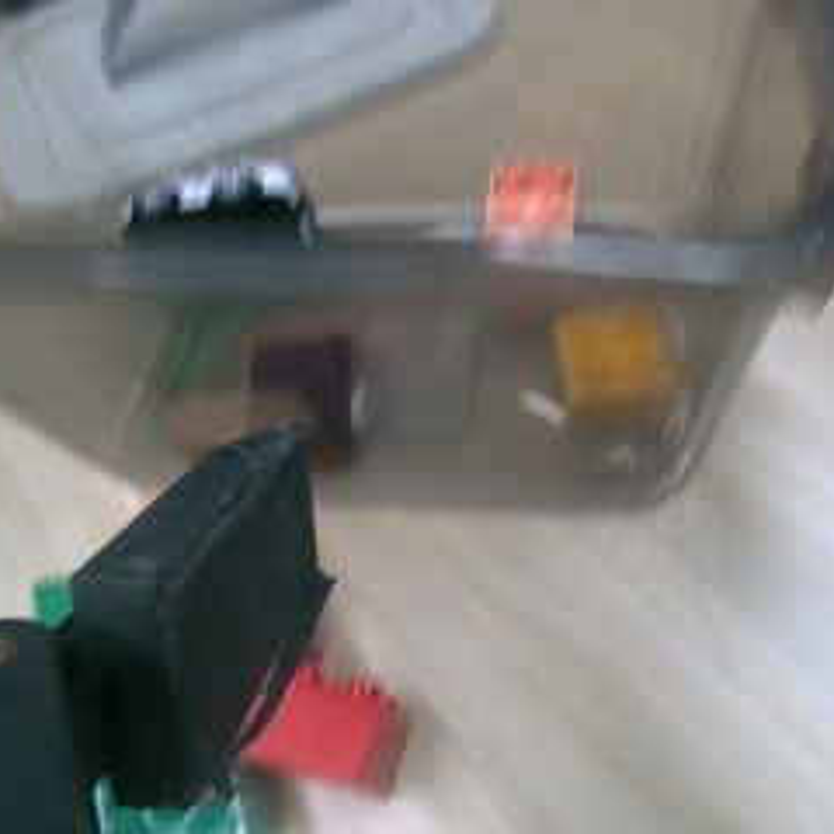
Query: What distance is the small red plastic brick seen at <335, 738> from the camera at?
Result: Approximately 173 mm.
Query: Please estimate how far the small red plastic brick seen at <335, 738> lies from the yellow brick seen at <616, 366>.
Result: Approximately 106 mm.
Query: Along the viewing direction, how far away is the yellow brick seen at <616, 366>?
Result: Approximately 158 mm.
